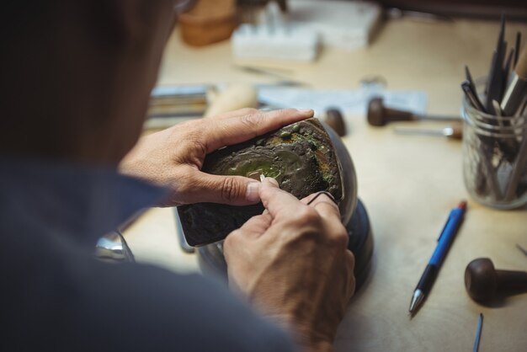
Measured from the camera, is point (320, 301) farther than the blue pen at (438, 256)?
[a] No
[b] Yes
[a]

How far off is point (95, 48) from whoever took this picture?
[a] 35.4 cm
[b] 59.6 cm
[b]

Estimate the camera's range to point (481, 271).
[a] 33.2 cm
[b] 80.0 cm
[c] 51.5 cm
[b]

